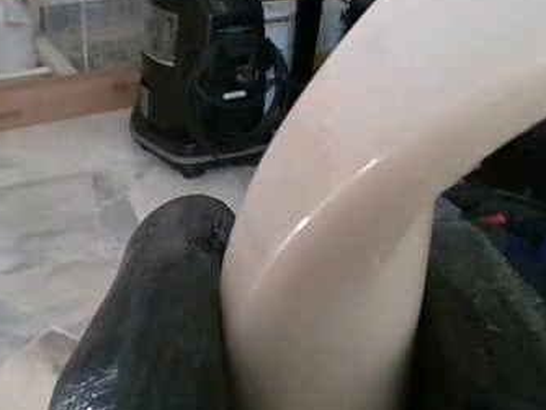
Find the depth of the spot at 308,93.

69 millimeters

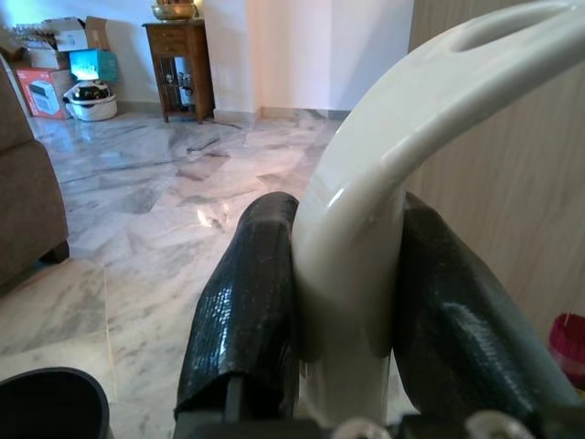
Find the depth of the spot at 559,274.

791 millimeters

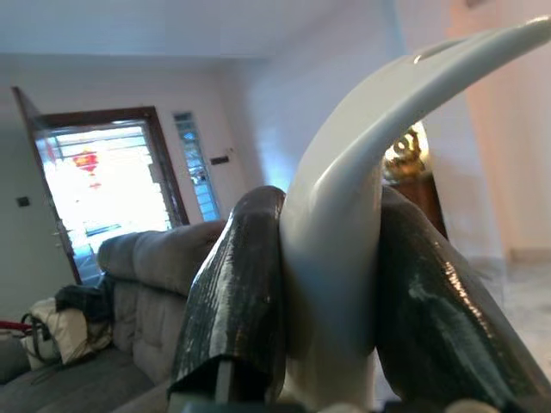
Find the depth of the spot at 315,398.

77 millimeters

